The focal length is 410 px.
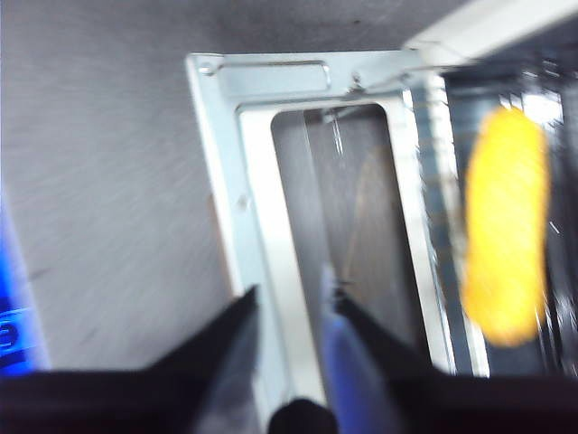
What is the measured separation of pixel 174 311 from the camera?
0.25 m

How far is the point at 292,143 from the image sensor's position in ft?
0.93

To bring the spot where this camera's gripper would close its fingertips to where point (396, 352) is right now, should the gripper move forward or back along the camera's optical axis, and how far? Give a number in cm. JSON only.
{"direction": "back", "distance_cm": 4.6}

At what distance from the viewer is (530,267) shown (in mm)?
206

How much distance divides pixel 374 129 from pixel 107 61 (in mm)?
186

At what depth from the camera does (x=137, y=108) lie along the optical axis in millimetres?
240

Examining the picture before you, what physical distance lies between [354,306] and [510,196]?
0.14m

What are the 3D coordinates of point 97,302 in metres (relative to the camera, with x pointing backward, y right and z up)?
(-0.232, -0.113, -0.049)

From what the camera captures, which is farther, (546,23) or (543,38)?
(543,38)

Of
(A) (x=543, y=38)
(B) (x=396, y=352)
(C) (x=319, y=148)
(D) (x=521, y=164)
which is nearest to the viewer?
(B) (x=396, y=352)

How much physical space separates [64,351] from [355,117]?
0.789 ft

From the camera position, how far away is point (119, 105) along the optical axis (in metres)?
0.23

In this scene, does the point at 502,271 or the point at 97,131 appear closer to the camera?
the point at 502,271

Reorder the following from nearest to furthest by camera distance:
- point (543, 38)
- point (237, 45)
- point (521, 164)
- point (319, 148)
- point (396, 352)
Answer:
point (396, 352)
point (521, 164)
point (543, 38)
point (237, 45)
point (319, 148)

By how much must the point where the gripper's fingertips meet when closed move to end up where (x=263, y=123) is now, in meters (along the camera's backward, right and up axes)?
(-0.098, -0.019, 0.078)

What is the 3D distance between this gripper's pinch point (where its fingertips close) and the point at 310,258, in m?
0.16

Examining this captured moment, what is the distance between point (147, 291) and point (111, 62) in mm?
134

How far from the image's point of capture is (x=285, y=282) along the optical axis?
24.0cm

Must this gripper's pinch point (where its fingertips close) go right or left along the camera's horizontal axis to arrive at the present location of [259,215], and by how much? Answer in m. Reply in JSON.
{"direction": "left", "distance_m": 0.021}

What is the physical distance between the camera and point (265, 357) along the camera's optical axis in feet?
0.80

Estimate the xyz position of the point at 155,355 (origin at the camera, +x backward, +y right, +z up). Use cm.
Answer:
(-24.6, -8.4, -8.4)

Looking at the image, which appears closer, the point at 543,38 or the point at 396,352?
the point at 396,352

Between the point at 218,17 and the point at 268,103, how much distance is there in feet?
0.25

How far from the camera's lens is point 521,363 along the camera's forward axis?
28.2cm

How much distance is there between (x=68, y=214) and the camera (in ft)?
0.74

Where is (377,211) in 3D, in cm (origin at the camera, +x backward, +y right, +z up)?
(-31.4, 6.3, 0.4)

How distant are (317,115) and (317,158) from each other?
0.03 m
